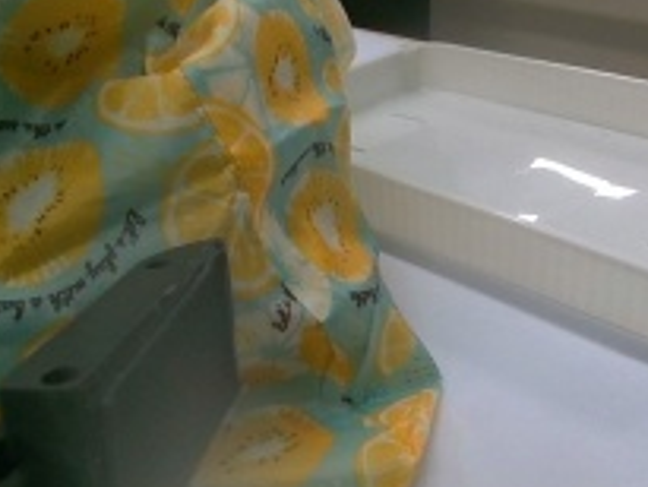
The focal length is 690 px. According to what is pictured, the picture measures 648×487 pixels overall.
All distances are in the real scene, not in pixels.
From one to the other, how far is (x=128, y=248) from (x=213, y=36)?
0.238ft

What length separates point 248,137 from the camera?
0.23m

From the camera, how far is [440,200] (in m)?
0.31

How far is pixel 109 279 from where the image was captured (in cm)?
20.8

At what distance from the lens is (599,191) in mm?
375

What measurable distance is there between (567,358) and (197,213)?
153 millimetres

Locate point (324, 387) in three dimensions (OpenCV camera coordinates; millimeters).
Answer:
(1, 52, 254)

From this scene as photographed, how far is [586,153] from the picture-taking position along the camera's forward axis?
1.369ft

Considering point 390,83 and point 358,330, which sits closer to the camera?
point 358,330

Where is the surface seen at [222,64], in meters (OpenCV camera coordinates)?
(-0.031, -0.056, 0.223)

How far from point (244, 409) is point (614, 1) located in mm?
1582

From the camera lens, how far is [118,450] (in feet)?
0.22

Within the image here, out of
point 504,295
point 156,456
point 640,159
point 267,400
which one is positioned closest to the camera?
point 156,456

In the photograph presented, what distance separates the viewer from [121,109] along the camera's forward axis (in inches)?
8.59

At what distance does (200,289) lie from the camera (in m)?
0.09

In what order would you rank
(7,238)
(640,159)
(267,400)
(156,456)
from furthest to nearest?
(640,159)
(267,400)
(7,238)
(156,456)

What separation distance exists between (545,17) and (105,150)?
1.67 m

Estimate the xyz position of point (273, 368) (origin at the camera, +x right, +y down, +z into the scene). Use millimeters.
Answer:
(-16, 42, 242)

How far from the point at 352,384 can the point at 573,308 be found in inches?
4.11

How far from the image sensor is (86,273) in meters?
0.21

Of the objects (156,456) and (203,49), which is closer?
(156,456)

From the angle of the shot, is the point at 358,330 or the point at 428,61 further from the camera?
the point at 428,61

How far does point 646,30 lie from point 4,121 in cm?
160.0
